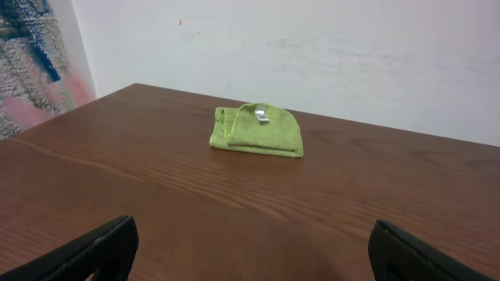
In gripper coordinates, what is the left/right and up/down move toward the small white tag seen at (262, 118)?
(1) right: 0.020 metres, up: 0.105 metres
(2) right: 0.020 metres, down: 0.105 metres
(2)
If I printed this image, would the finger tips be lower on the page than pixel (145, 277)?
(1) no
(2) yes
(1)
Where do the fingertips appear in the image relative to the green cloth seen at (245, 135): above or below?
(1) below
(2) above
(1)
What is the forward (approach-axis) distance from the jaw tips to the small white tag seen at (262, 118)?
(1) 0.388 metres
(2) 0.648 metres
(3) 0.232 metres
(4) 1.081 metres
(1)
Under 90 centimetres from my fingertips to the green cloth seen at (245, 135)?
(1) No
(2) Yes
(2)
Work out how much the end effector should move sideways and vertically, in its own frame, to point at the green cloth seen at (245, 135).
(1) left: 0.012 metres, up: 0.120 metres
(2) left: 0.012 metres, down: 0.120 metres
(2)
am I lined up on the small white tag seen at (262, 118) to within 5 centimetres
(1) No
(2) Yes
(1)
